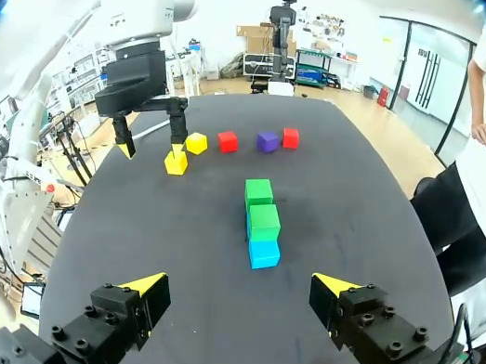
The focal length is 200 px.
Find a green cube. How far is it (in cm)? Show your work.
Pixel: (264, 228)
Endpoints: (264, 204), (264, 240)
Size in pixels = 240 - 204 = 36 px
Actual size: about 3.9 cm
Distance = focal length * actual size / size in pixels = 200 * 3.9 / 36 = 21.7 cm
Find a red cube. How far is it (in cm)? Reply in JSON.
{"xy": [227, 139], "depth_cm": 35.7}
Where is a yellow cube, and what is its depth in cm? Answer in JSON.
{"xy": [196, 142], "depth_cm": 35.4}
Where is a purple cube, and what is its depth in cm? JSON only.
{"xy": [269, 140], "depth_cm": 35.6}
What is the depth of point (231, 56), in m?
2.970
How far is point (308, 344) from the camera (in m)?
0.169
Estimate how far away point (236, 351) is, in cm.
16.6
